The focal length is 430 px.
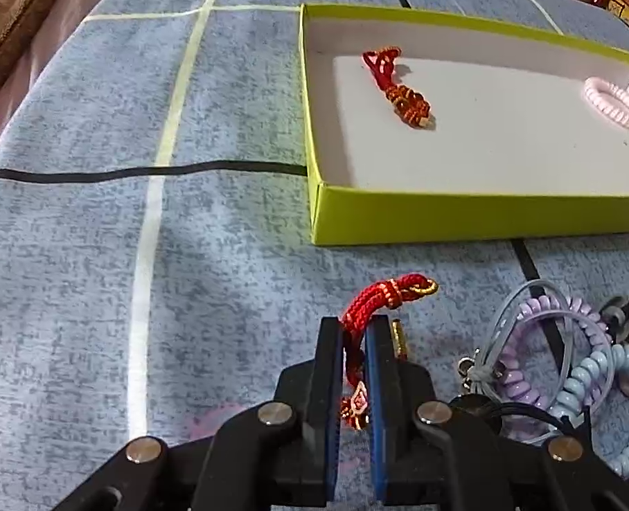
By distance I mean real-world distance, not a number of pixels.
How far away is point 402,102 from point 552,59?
0.474 ft

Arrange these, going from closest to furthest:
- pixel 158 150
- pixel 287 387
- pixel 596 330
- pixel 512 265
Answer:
1. pixel 287 387
2. pixel 596 330
3. pixel 512 265
4. pixel 158 150

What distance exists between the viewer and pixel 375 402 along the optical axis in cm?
7.9

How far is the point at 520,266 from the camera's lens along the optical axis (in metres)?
0.17

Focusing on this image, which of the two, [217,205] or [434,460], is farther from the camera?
[217,205]

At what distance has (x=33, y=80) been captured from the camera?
0.43 m

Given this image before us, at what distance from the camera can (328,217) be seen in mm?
149

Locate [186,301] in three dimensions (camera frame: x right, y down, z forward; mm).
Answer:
(-46, 17, 148)

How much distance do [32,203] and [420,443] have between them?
182mm

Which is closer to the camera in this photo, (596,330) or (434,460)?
(434,460)

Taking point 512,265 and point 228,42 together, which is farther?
point 228,42

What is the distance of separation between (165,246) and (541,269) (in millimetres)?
156

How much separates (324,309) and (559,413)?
3.59 inches

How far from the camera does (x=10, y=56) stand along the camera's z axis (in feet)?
1.30

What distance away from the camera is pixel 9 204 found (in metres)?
0.16

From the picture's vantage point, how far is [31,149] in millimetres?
181

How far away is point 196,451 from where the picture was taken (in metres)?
0.07

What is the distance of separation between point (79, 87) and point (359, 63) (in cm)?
17.1

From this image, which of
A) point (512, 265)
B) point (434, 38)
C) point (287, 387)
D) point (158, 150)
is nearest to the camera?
point (287, 387)

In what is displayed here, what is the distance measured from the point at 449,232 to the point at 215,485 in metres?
0.13

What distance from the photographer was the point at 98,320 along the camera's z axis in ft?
0.46

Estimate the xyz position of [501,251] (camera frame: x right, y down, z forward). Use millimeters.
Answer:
(79, -1, 170)

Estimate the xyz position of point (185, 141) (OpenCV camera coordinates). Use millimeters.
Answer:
(-62, -53, 191)
